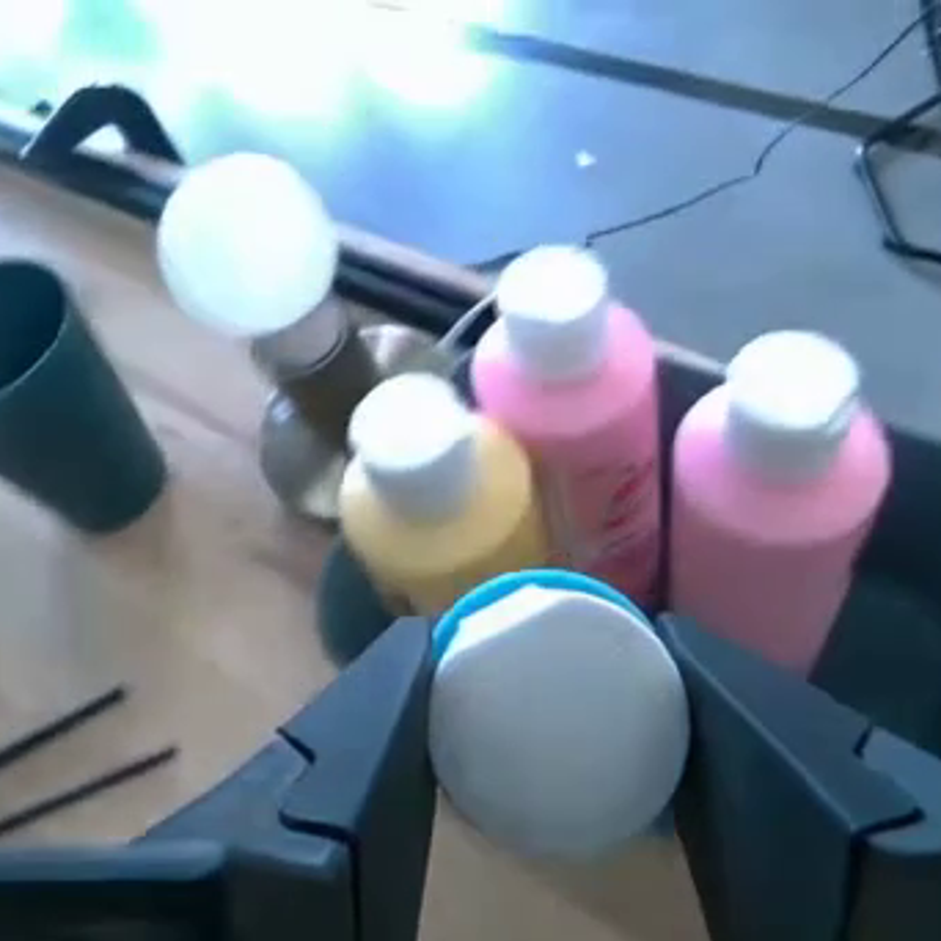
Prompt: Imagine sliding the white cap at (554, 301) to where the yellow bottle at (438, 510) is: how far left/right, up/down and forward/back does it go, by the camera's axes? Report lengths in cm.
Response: 2.8 cm left, 5.0 cm down, 0.1 cm back.

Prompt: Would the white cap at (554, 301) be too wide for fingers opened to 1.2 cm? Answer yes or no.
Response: Yes.

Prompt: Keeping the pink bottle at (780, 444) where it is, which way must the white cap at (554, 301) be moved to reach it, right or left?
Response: Right.

